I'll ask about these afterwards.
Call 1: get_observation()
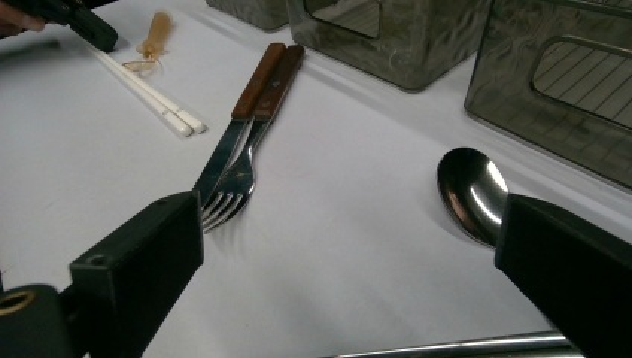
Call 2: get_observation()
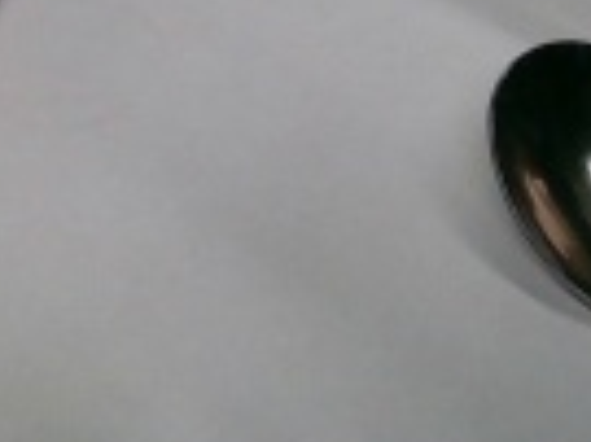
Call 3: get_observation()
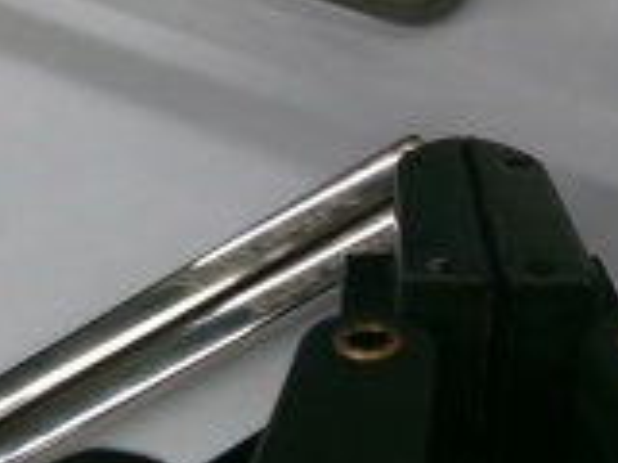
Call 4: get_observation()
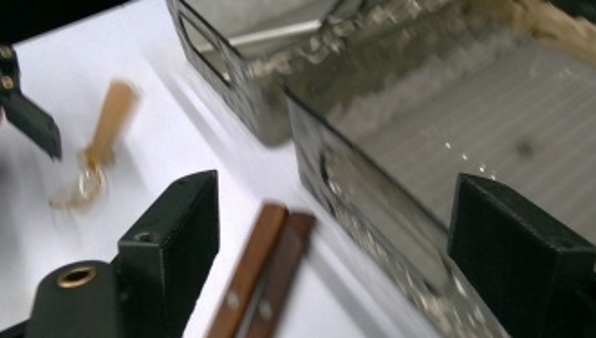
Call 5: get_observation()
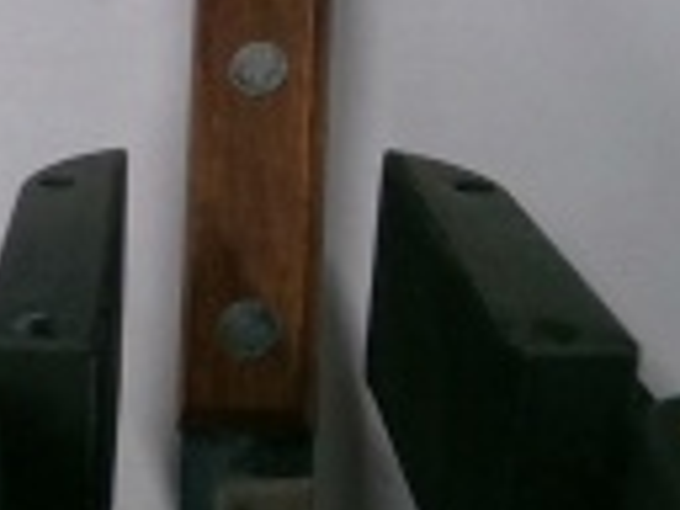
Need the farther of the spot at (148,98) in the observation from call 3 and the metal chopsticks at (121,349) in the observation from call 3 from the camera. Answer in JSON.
{"estimate": "spot at (148,98) in the observation from call 3"}
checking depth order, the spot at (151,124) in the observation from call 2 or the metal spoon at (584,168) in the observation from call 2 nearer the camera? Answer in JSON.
{"estimate": "metal spoon at (584,168) in the observation from call 2"}
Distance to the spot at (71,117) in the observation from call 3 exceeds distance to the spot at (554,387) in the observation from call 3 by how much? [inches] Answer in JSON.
{"estimate_in": 2.6}
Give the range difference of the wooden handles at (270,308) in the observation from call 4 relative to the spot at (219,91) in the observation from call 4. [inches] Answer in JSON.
{"estimate_in": -4.6}
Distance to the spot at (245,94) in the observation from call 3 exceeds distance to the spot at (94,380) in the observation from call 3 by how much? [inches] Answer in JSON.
{"estimate_in": 1.1}
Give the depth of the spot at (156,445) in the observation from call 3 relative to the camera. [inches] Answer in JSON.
{"estimate_in": 4.0}
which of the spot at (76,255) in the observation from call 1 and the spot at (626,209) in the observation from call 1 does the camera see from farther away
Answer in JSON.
{"estimate": "spot at (76,255) in the observation from call 1"}
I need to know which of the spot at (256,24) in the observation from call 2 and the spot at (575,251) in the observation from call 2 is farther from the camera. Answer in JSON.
{"estimate": "spot at (256,24) in the observation from call 2"}
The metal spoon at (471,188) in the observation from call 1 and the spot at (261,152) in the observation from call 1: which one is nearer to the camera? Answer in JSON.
{"estimate": "metal spoon at (471,188) in the observation from call 1"}
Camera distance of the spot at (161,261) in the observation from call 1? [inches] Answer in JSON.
{"estimate_in": 2.7}
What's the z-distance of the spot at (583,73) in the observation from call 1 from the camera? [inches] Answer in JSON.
{"estimate_in": 8.7}
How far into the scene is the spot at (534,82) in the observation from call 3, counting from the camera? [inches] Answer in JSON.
{"estimate_in": 5.0}
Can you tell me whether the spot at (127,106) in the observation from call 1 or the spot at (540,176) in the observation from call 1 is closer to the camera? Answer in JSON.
{"estimate": "spot at (540,176) in the observation from call 1"}
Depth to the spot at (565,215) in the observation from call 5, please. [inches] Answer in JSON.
{"estimate_in": 5.0}
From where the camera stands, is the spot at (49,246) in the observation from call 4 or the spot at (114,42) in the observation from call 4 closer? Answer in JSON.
{"estimate": "spot at (49,246) in the observation from call 4"}
